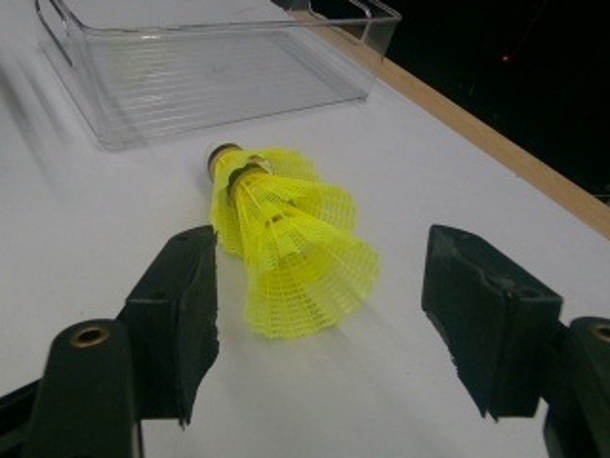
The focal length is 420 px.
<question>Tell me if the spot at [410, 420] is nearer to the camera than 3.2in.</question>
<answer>no</answer>
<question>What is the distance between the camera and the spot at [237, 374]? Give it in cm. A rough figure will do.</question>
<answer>approximately 19cm</answer>
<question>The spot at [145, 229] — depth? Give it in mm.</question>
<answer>approximately 228mm</answer>
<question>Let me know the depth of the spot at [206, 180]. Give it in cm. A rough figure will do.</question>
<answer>approximately 27cm</answer>
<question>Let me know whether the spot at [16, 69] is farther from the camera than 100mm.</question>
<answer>yes</answer>
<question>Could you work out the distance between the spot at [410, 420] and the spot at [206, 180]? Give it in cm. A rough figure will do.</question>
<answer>approximately 18cm</answer>
